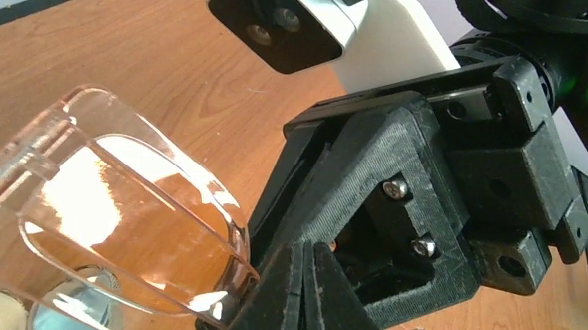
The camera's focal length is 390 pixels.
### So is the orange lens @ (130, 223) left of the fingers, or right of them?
left

